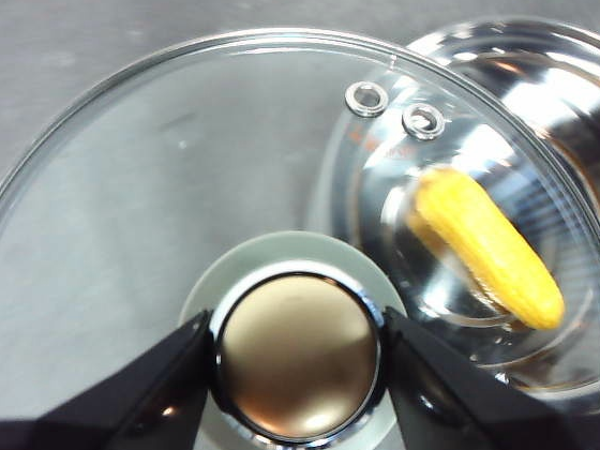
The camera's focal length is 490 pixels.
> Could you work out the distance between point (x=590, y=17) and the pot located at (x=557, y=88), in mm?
Around 191 millimeters.
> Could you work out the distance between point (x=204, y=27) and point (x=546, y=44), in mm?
Around 290 millimeters.
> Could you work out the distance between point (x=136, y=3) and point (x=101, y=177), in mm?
Around 171 millimeters.
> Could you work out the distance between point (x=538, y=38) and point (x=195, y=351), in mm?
Around 308 millimeters.
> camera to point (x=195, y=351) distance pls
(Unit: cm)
Around 11.2 centimeters.
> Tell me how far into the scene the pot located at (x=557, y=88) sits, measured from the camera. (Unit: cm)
Around 33.2 centimeters.
